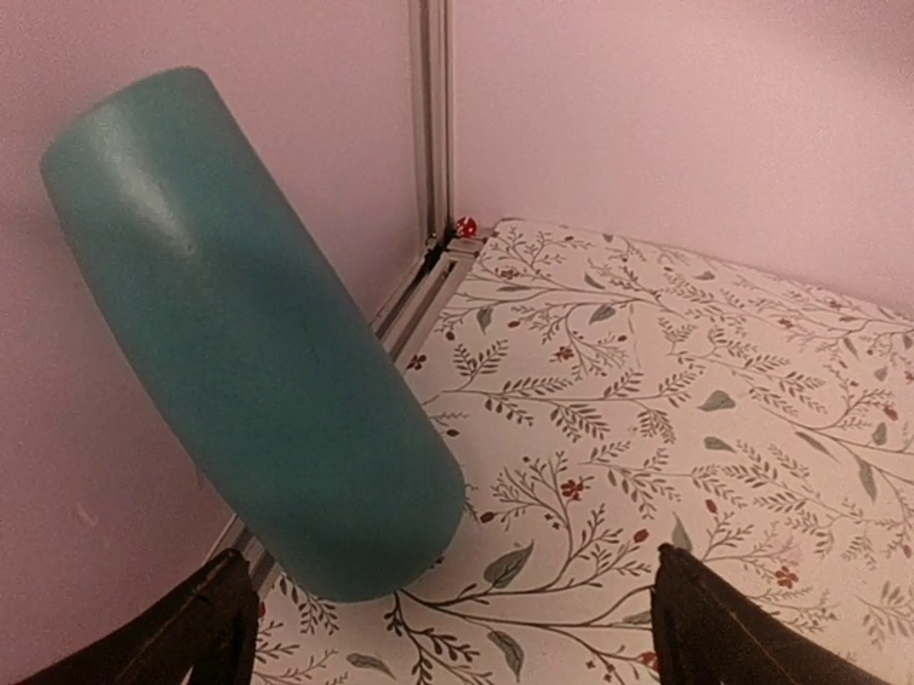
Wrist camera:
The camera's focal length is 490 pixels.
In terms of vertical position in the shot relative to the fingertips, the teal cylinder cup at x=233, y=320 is further up.
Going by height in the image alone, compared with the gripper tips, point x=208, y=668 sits lower.
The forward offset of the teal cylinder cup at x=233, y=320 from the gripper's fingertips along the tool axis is 7 centimeters.
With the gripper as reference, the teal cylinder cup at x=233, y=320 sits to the left.
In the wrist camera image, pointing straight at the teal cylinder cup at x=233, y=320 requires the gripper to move up.
